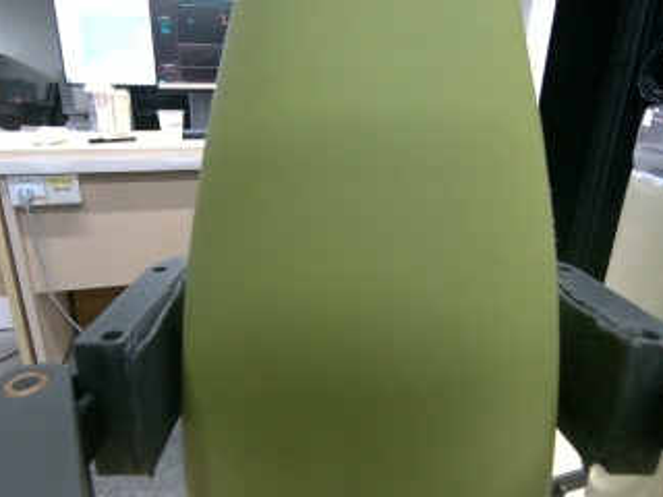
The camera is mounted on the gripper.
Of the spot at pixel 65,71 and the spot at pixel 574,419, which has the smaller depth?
the spot at pixel 574,419

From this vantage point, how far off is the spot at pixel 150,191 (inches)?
roughly 50 inches

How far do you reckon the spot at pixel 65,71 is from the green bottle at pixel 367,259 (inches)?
roughly 162 inches

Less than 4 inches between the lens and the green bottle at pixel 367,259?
yes

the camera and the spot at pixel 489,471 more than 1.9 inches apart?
yes

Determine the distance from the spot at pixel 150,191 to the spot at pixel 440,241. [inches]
roughly 52 inches

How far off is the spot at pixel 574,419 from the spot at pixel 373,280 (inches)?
roughly 2 inches

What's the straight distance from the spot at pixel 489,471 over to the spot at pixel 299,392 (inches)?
roughly 1 inch

